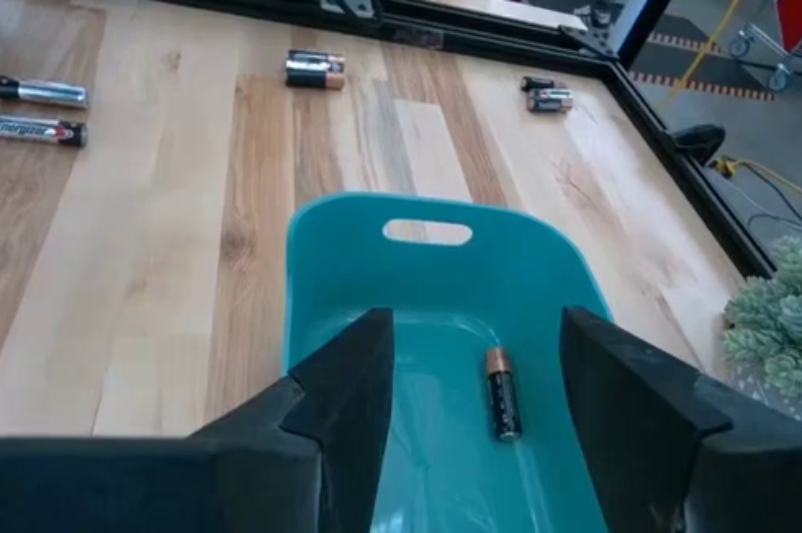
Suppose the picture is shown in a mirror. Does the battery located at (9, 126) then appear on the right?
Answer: yes
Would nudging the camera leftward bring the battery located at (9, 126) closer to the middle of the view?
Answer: yes
